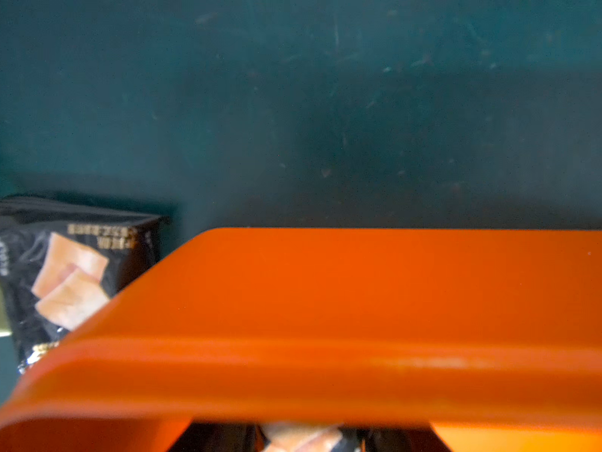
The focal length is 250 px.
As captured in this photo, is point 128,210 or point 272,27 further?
point 128,210

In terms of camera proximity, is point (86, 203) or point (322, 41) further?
point (86, 203)

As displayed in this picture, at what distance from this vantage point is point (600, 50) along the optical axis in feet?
0.203

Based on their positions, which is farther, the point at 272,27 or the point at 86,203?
the point at 86,203

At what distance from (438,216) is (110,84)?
0.106 m

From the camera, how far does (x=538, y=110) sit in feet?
0.220

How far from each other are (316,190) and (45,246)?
0.084 meters

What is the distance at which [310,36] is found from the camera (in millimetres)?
68

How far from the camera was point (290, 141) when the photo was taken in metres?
0.076

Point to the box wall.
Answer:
(383,313)

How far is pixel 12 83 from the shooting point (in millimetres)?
79

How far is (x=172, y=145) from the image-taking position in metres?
0.080

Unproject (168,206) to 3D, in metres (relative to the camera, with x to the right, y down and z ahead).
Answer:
(-0.044, -0.006, 0.086)

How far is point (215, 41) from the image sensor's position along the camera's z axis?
7.0 centimetres

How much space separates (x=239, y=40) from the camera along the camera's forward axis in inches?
2.74

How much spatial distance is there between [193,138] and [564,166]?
111mm

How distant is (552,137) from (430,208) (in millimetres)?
37

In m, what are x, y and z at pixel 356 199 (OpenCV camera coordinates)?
(0.017, -0.008, 0.079)
